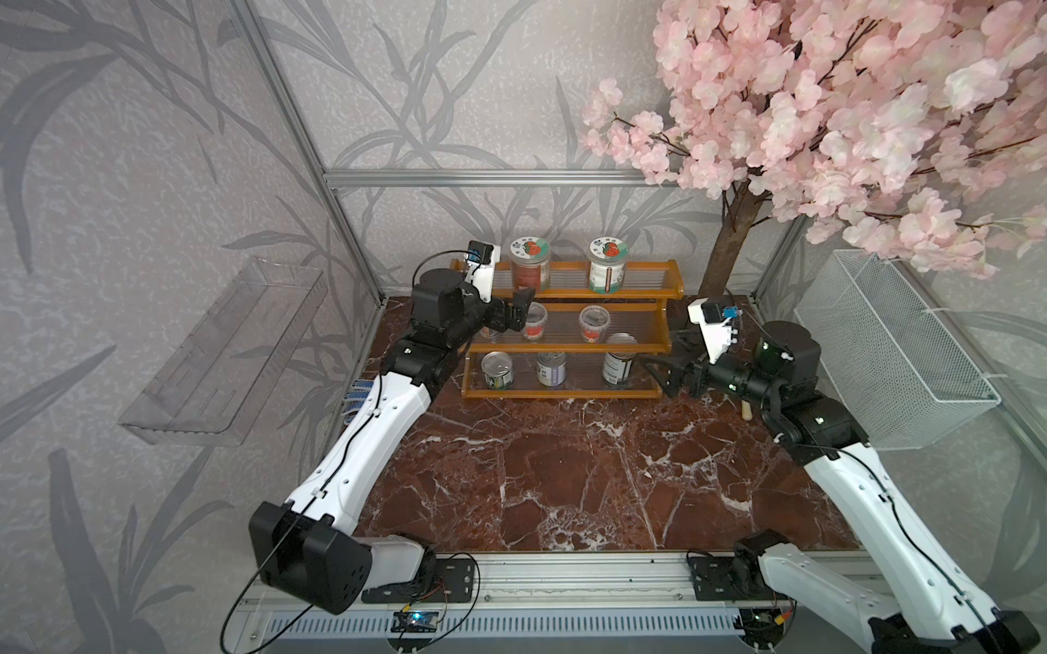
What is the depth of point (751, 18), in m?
0.523
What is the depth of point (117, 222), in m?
0.528
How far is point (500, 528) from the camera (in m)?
0.813
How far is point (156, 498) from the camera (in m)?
0.584
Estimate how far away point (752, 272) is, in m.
1.217
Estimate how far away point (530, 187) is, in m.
1.008
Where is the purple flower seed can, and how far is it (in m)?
(551, 367), 0.957 m
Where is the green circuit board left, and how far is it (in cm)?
(407, 621), 71.1 cm
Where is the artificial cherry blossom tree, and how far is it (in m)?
(918, 131), 0.598 m
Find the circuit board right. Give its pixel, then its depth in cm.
(766, 623), 73.8 cm
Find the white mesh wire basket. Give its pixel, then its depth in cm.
(901, 368), 63.0 cm
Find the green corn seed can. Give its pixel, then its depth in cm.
(496, 365), 97.4 cm
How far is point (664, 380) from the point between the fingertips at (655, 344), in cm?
7.7
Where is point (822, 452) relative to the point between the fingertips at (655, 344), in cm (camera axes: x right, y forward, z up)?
13.5, -21.3, -11.5
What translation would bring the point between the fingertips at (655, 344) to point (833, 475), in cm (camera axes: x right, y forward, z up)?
14.5, -21.8, -14.0
